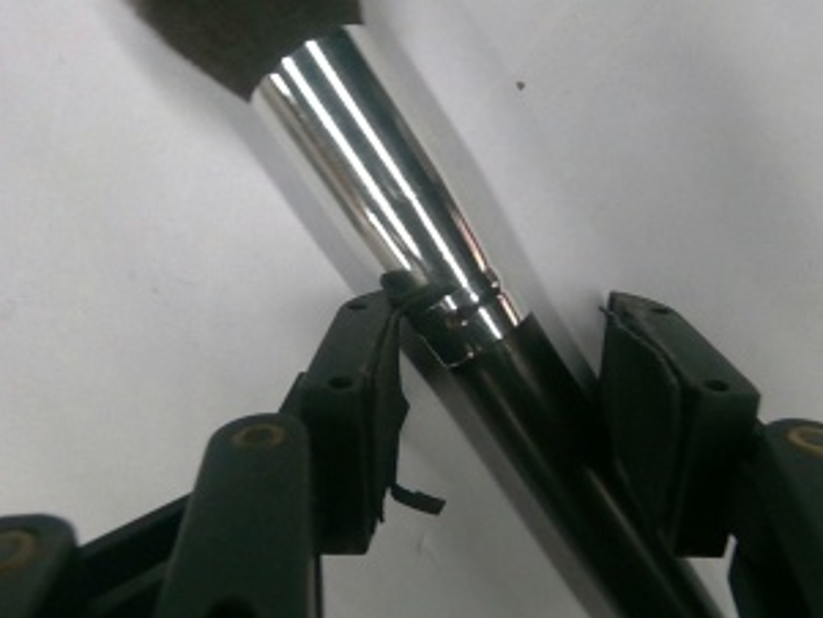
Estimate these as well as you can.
* **measured depth of the makeup brush seen at (274, 47):** 84 millimeters
* **the shiny chrome ferrule seen at (321, 91) breadth:** 15 millimeters
* **the shiny chrome ferrule seen at (321, 91) max extent:** 50 millimeters
